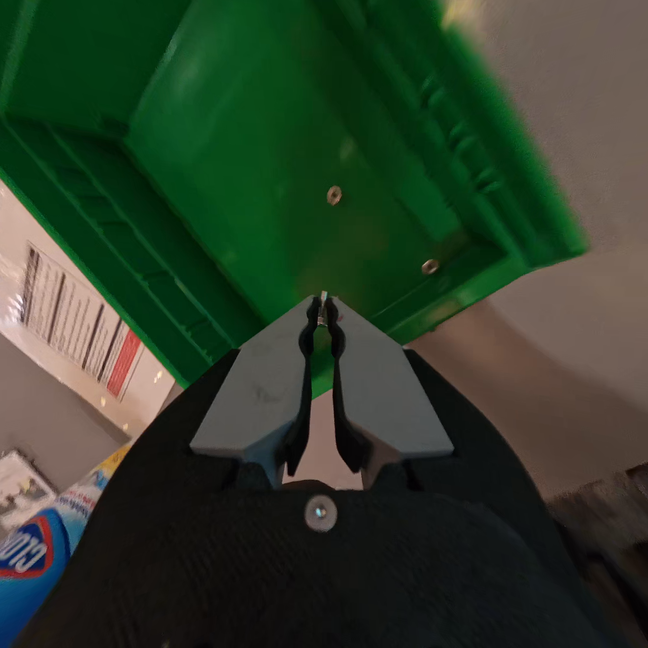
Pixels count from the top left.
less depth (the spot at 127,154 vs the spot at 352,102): the spot at 352,102
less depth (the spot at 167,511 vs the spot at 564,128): the spot at 167,511
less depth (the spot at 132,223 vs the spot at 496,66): the spot at 496,66
